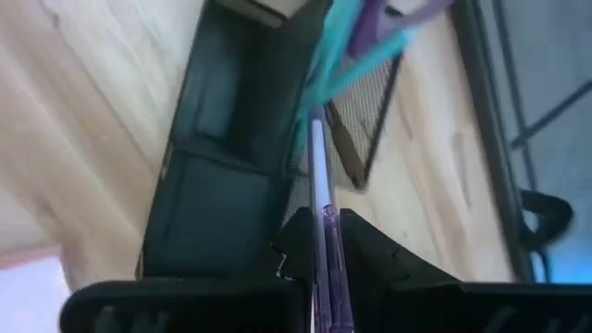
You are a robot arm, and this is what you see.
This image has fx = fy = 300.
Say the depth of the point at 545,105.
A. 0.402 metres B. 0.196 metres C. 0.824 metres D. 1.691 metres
D
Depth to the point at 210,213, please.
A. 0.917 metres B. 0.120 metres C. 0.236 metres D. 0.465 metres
C
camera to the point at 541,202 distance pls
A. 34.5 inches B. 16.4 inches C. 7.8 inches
B
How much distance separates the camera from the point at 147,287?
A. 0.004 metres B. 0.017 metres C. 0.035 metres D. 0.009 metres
C
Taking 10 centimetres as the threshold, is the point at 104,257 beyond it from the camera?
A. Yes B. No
A
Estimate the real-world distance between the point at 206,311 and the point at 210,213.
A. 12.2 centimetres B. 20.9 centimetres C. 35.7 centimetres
B
